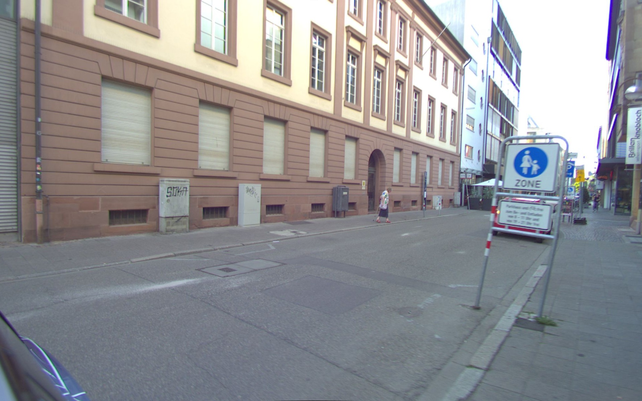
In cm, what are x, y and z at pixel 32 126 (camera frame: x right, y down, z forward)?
(-628, -157, 738)

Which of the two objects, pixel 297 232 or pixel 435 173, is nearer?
pixel 297 232

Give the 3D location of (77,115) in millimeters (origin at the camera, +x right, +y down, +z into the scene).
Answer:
(-5701, -1961, 7972)

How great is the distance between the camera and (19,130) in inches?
284

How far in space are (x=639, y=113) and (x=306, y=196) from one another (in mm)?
13458

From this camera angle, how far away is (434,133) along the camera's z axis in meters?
26.3

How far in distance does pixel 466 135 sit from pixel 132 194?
31.5 meters

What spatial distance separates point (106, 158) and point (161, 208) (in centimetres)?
186

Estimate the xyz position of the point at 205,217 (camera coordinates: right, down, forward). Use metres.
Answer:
(-3.61, 0.56, 10.93)

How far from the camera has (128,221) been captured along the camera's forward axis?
9122mm

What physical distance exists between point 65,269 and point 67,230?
7.27ft

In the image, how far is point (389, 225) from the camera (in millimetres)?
15240

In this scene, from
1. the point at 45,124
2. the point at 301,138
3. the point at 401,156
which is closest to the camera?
the point at 45,124

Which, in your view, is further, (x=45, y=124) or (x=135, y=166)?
(x=135, y=166)

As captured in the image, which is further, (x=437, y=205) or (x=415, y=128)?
(x=437, y=205)

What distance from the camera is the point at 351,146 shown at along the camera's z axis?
694 inches

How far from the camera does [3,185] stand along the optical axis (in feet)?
23.6

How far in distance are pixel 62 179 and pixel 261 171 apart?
6159mm

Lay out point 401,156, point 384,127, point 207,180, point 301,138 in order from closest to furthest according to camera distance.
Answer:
point 207,180 → point 301,138 → point 384,127 → point 401,156

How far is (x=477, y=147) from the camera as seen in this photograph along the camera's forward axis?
118 ft

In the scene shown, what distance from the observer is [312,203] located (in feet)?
48.8

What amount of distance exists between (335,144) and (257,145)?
4.94 metres

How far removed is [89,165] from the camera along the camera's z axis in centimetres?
825
